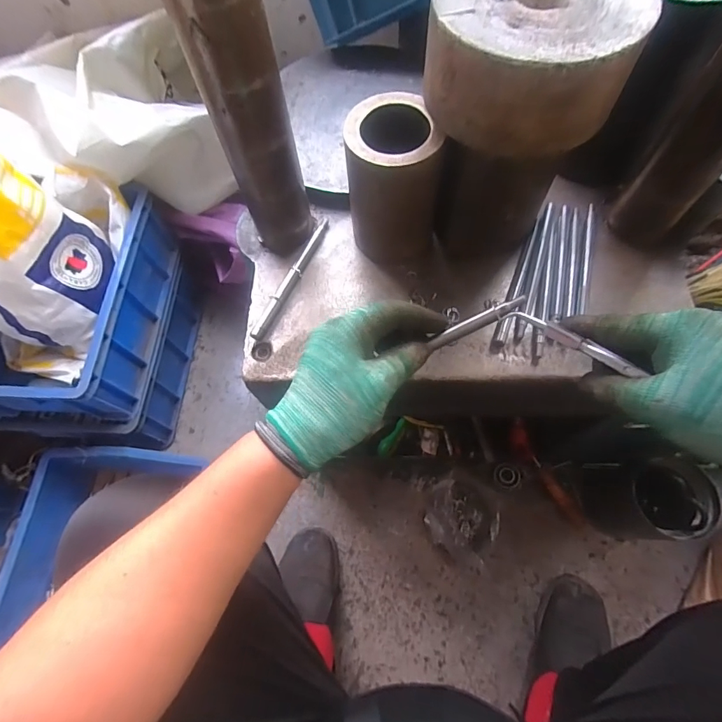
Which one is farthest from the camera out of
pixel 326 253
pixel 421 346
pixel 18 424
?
pixel 18 424

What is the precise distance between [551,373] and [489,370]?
0.194 feet

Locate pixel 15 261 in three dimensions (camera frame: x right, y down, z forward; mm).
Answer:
(-475, -136, 577)

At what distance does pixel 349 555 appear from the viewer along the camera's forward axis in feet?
2.465

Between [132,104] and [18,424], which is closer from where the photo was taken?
[132,104]

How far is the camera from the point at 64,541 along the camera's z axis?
343 mm

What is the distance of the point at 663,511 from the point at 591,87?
2.094 ft

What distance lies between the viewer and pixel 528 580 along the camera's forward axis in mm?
727

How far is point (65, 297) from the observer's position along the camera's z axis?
65.7cm

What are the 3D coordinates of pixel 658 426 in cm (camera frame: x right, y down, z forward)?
(18.4, 4.0, 25.9)

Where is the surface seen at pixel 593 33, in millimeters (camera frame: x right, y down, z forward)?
(145, -205, 263)

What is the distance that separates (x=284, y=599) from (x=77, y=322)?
572mm

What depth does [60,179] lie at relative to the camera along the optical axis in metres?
0.707

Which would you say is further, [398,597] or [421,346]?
[398,597]

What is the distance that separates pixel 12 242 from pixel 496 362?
25.17 inches

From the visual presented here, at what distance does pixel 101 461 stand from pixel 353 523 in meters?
0.443

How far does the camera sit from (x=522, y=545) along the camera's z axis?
0.745 m

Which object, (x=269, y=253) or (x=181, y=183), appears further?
(x=181, y=183)

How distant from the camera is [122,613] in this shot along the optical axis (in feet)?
0.833

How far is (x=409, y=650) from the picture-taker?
0.694 metres

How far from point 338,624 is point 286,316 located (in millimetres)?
562

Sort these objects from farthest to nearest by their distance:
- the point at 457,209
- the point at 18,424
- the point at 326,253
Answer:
1. the point at 18,424
2. the point at 326,253
3. the point at 457,209

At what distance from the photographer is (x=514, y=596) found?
72.2 cm
